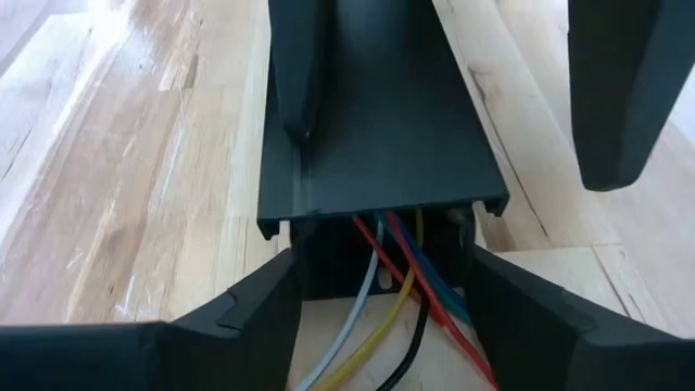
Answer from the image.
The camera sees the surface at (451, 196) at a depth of 3.0 inches.
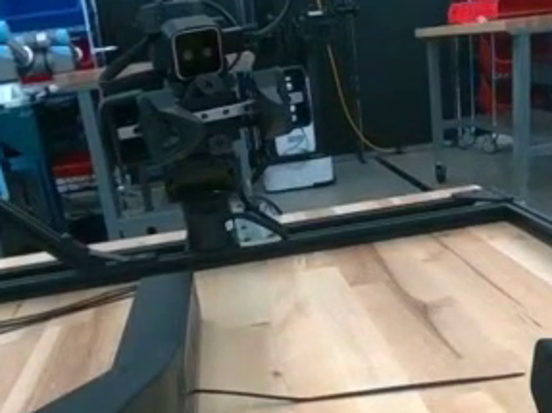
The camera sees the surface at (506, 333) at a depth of 16.8 inches.
